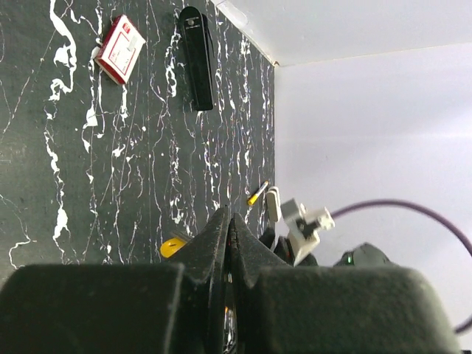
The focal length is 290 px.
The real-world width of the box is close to 4.2 centimeters.
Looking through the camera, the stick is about 45.6 centimeters away.
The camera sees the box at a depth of 32.2 centimeters.
